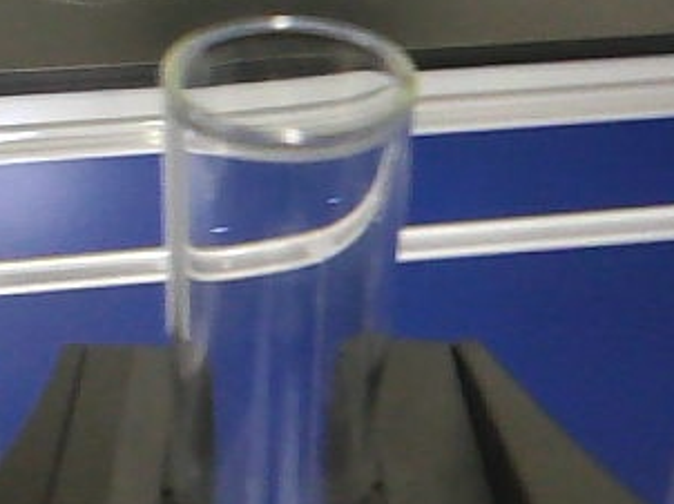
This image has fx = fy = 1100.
From the camera's viewpoint, is the surface at (291, 10) closer in than the surface at (643, 266)?
A: No B: Yes

B

Which is farther away in this picture, the surface at (373, 228) or the surface at (447, 190)?
A: the surface at (447, 190) B: the surface at (373, 228)

A

whether the surface at (108, 268) is farther from the viewer than the surface at (538, 335)
A: Yes B: No

B

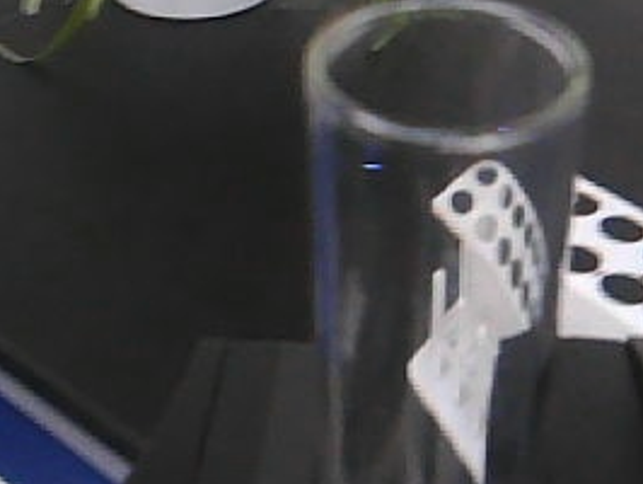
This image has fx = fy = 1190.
From the camera's viewpoint, is the surface at (47, 231) closer in than the surface at (569, 100)?
A: No B: Yes

A

Which is farther away in this picture, the surface at (528, 240) or the surface at (300, 260)?
A: the surface at (528, 240) B: the surface at (300, 260)

B

whether the surface at (226, 180) is farther from the viewer than the surface at (390, 330)
A: No B: Yes

B

